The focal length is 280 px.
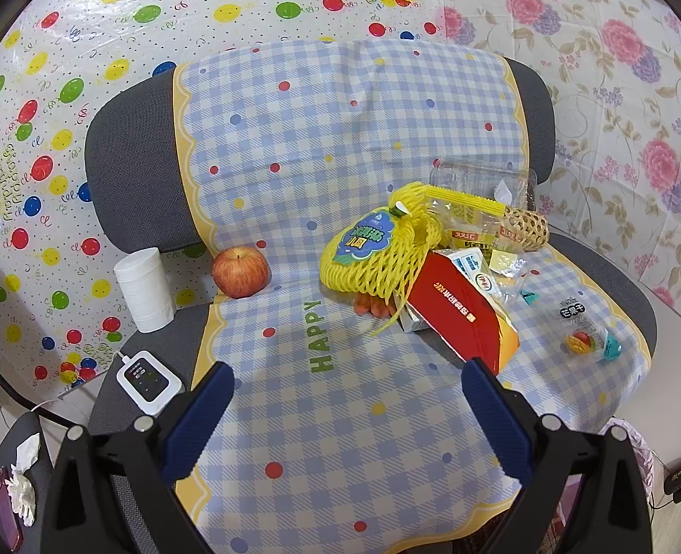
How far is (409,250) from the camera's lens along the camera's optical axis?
0.242m

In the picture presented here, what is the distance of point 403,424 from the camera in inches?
8.15

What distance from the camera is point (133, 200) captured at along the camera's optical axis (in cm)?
31.4

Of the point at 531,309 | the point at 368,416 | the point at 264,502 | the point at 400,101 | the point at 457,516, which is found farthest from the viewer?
the point at 400,101

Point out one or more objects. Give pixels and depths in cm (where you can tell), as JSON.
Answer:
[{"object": "yellow foam net", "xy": [375, 256]}, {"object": "cable", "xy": [123, 356]}, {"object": "red carton", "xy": [463, 316], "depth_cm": 24.5}, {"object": "white paper roll", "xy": [144, 288], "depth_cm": 31.3}, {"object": "mango snack wrapper", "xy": [578, 329], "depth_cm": 25.9}, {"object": "apple", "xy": [239, 270], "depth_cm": 36.6}]

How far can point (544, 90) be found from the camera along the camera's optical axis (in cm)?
36.8

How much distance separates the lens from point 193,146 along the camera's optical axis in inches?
12.27

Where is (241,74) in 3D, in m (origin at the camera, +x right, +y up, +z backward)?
(-0.135, 0.274, -0.293)

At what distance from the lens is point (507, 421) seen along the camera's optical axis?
0.219 ft

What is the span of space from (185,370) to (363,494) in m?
0.237

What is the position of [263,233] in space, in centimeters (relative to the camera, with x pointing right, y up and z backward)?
(-11.2, 6.3, -40.0)

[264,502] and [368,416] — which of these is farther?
[368,416]

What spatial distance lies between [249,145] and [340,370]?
0.965 feet

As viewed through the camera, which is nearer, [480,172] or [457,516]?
[457,516]

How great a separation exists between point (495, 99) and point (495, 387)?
0.501 metres

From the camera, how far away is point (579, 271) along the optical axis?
1.131 feet

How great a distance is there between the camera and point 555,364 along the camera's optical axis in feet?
0.747

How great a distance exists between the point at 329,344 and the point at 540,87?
620 mm
